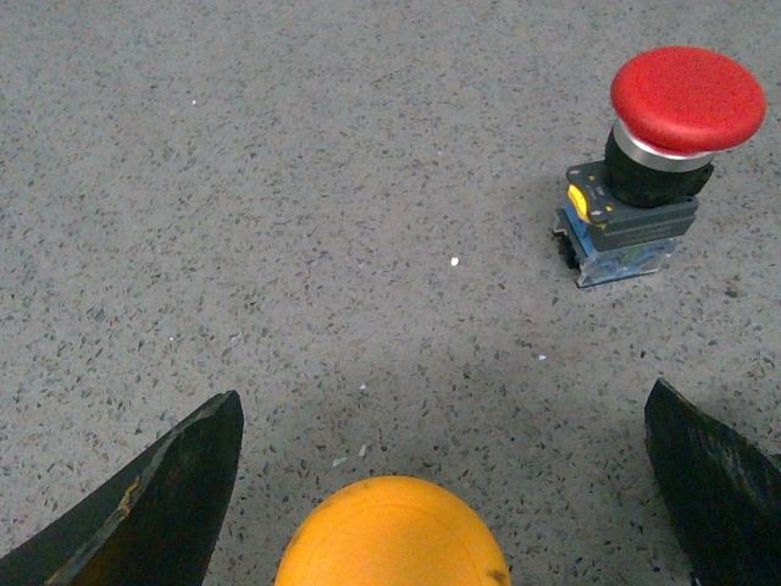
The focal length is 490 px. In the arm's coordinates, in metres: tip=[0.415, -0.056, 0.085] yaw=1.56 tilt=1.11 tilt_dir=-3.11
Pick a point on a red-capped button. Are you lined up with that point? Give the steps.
Red-capped button: at (687, 100)
Where the gripper would land if it went straight down: (432, 468)
Gap right in the image: about 0.067 m
Gap up in the image: about 0.074 m
Image right, in the arm's axes = (cos(yaw), sin(yaw)) = (cos(1.56), sin(1.56)) = (0.011, 1.000)
Image up, in the arm's axes = (-sin(yaw), cos(yaw)) = (-1.000, 0.011)
Move = gap right * image right + gap up * image up = 0.067 * (0.011, 1.000) + 0.074 * (-1.000, 0.011) = (-0.073, 0.068) m
New position = tip + move = (0.415, -0.056) + (-0.073, 0.068) = (0.342, 0.012) m
Distance to move = sqrt((-0.073)^2 + 0.068^2) = 0.100 m
Lined up (within 0.02 m)? 0.100 >= 0.02, so no
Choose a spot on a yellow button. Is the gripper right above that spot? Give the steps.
Yellow button: at (388, 530)
Where the gripper would land if it went straight down: (432, 468)
Gap right in the image: about -0.010 m
Gap up in the image: about -0.028 m
Image right, in the arm's axes = (cos(yaw), sin(yaw)) = (cos(1.56), sin(1.56)) = (0.011, 1.000)
Image up, in the arm's axes = (-sin(yaw), cos(yaw)) = (-1.000, 0.011)
Move = gap right * image right + gap up * image up = -0.010 * (0.011, 1.000) + (-0.028) * (-1.000, 0.011) = (0.028, -0.010) m
New position = tip + move = (0.415, -0.056) + (0.028, -0.010) = (0.443, -0.066) m
Distance to move = sqrt(0.028^2 + (-0.010)^2) = 0.030 m
Lined up (within 0.02 m)? 0.030 >= 0.02, so no
